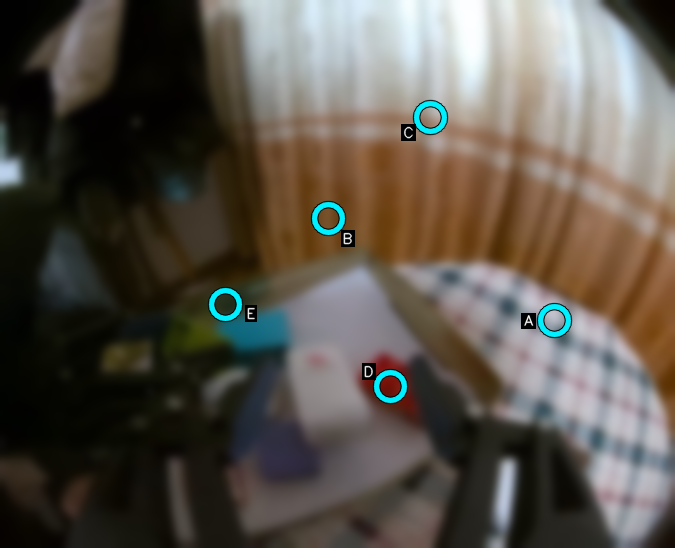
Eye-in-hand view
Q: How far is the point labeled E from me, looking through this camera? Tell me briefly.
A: Approximately 229 mm.
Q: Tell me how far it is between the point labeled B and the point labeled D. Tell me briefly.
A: Straight line: 677 mm.
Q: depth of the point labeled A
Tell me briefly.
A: Roughly 233 mm from the viewpoint.
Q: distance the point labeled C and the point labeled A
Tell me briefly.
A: 407 mm or so.
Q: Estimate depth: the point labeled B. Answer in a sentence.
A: The camera is 781 mm from the point labeled B.
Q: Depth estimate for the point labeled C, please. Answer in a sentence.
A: The depth is 390 mm.
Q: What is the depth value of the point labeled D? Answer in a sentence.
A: It's roughly 173 mm from the lens.
